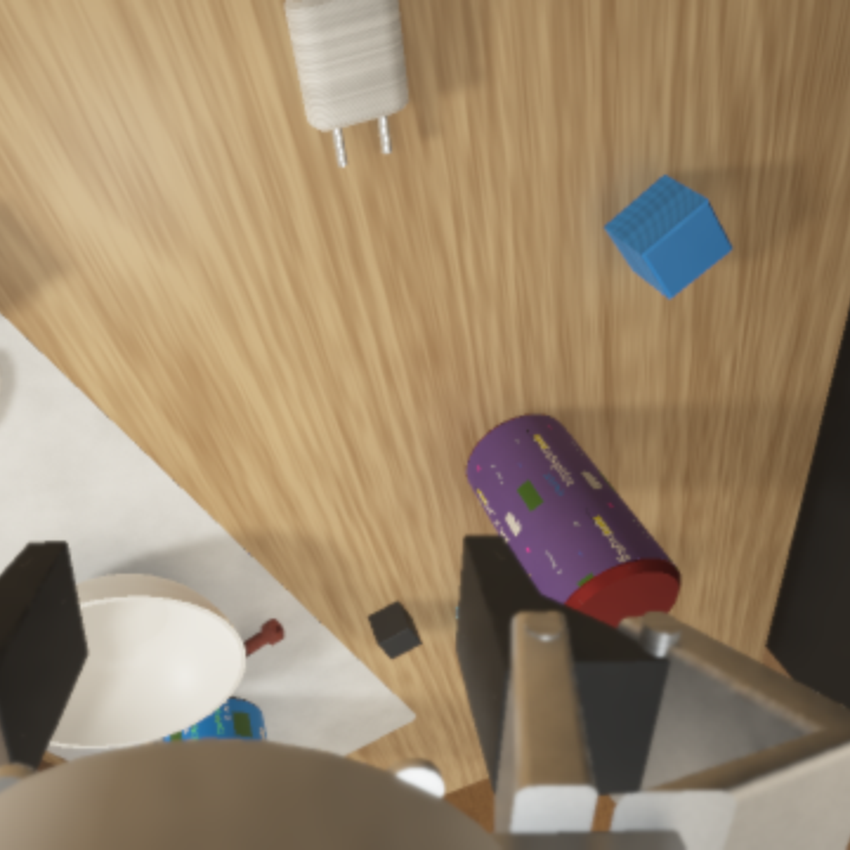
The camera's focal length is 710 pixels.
How much distance separates the camera from the charger in metres? Answer in a sentence.
Answer:
That's 0.257 m.
How far in front of the tool tip does the block @ [669, 234] sit along the gripper's axis, ignoring sideways offset in metres? Tell me briefly.
Answer:
About 0.231 m.
how far is the bowl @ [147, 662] away from the gripper tips
Answer in metres. Tell me briefly.
Answer:
Estimated at 0.381 m.
Please report the distance between the fingertips and the cube @ [395, 629]. Answer in metres. Answer in a sentence.
Answer:
The fingertips are 0.388 m from the cube @ [395, 629].
Where does the bolt sit laterally compared with the fingertips in metres? Tell me briefly.
Answer:
Roughly 0.029 m to the left for the bolt.
In this image, is the can @ [570, 522] less than 0.4 m from the tips of the fingers? Reply YES or NO.
Answer:
YES
Give the distance from the end effector fingertips to pixel [718, 43]. Answer in metres. Tell me briefly.
Answer:
Something like 0.326 m.
